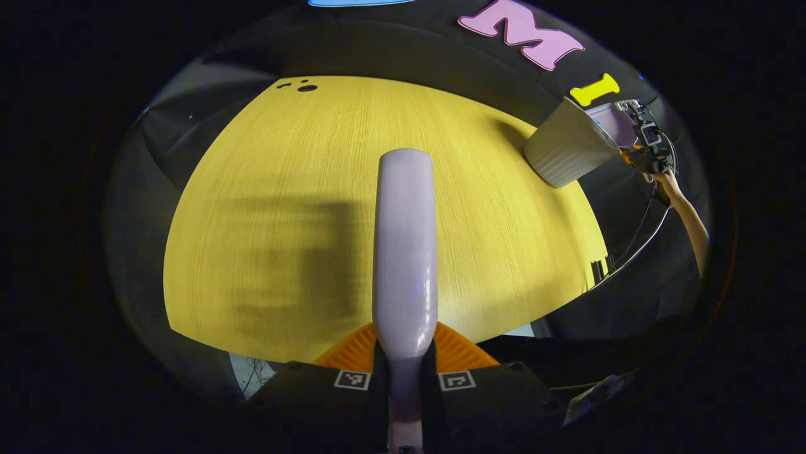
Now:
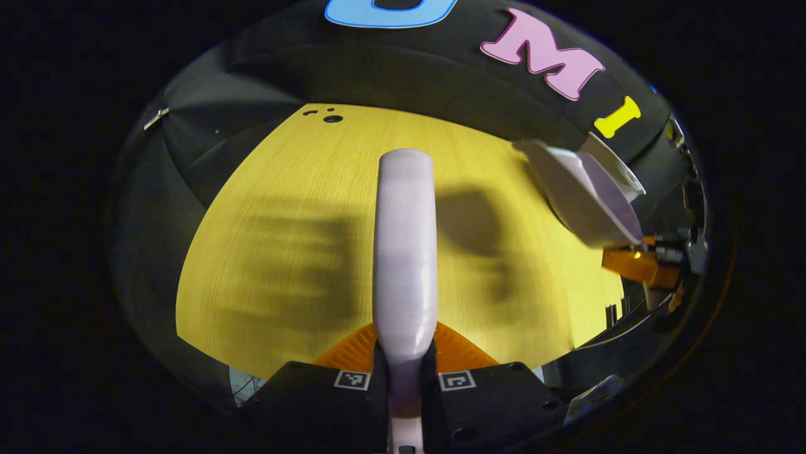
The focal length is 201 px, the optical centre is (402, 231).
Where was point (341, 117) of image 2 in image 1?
[315, 86]
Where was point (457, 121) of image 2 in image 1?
[433, 87]
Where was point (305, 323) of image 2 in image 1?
[299, 297]
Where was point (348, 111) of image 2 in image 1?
[322, 81]
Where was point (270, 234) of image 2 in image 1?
[251, 209]
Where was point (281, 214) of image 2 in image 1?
[260, 186]
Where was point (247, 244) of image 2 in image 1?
[228, 224]
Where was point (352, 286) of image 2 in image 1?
[342, 251]
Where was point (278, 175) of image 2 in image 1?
[253, 149]
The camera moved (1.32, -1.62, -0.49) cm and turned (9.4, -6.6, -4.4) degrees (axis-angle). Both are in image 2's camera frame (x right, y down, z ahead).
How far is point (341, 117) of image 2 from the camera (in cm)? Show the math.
Same point in image 1: (315, 86)
Lens distortion: too large to triangulate
Depth by eye ≈ 42.6 cm
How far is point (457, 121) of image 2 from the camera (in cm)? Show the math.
Same point in image 1: (433, 87)
Lens distortion: too large to triangulate
Depth by eye ≈ 50.9 cm
